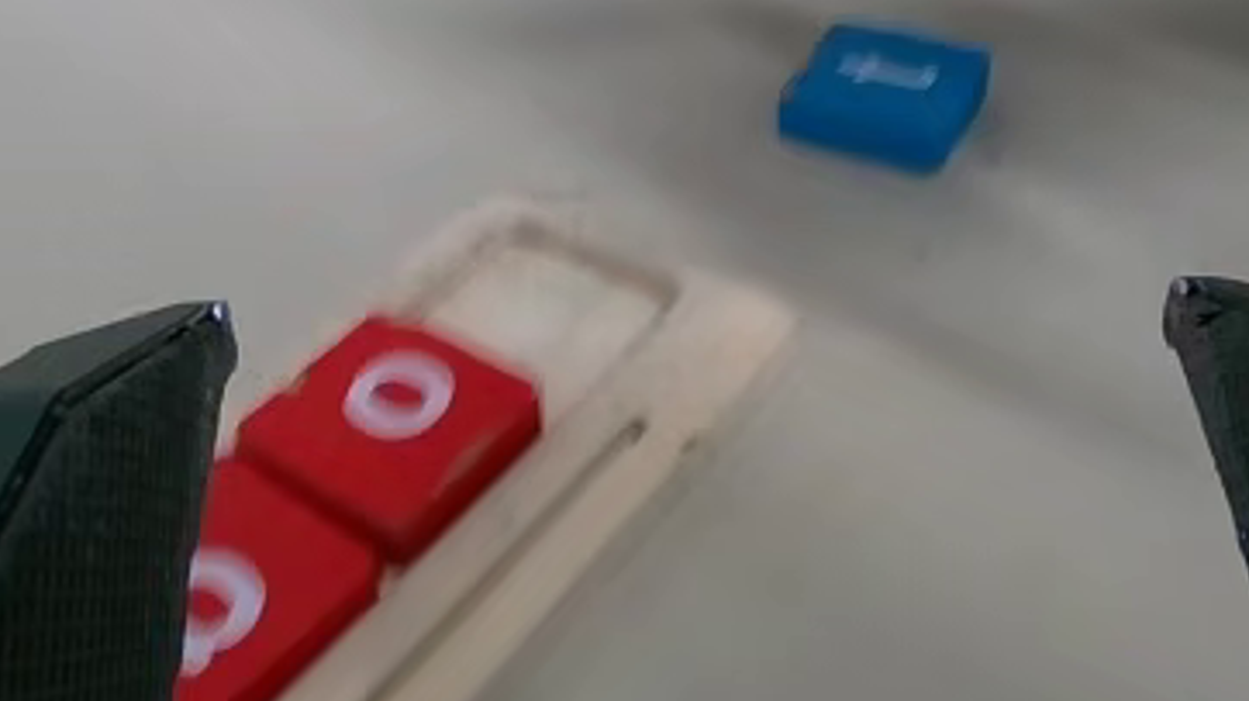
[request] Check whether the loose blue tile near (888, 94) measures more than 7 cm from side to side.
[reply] No.
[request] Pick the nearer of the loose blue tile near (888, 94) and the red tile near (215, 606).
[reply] red tile
